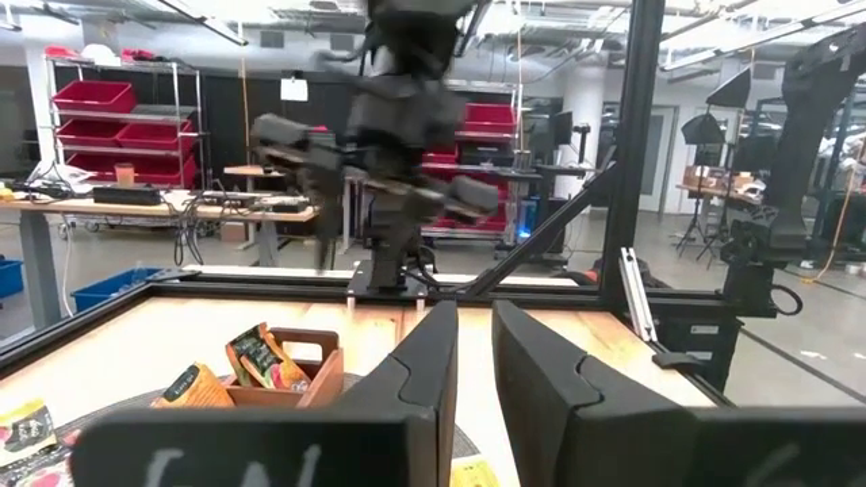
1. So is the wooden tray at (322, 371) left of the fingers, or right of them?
Left.
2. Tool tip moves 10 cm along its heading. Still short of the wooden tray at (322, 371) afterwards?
Yes.
